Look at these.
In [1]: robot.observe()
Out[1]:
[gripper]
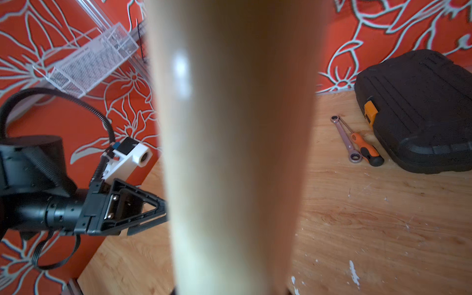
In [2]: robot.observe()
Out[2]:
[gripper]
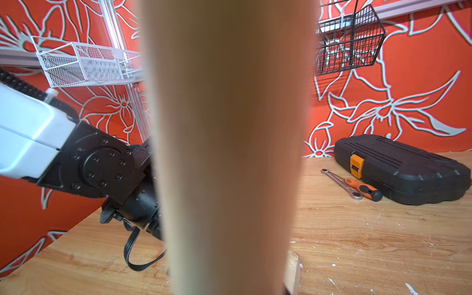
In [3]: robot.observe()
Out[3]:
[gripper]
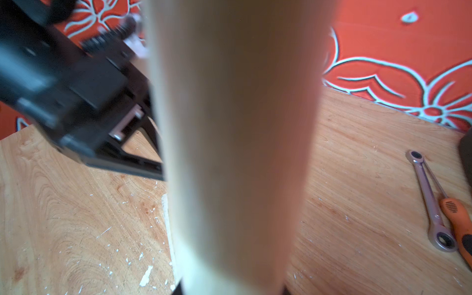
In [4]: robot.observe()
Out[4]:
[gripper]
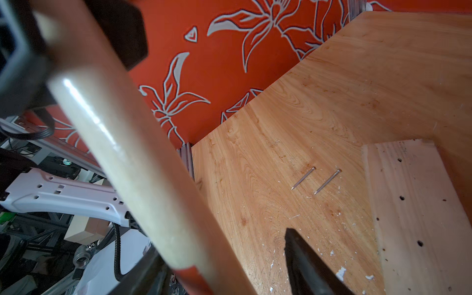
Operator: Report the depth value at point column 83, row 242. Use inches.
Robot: 22.7 inches.
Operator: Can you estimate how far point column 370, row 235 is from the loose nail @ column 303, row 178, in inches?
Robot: 4.9 inches.
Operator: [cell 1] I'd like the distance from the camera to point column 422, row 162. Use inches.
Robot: 10.7 inches.
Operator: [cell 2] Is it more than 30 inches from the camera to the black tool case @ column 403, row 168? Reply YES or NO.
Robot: NO.
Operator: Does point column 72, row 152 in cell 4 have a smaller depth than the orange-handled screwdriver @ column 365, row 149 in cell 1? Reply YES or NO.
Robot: NO.
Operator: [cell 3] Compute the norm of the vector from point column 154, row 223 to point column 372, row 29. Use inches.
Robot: 19.7 inches.
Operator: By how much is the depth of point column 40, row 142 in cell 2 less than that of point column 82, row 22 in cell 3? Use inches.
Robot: 11.0 inches.
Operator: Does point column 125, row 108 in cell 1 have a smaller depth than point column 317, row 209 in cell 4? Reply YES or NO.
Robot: NO.
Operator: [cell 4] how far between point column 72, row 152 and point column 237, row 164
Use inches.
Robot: 20.8 inches.
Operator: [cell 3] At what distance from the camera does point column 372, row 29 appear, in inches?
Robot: 12.7 inches.
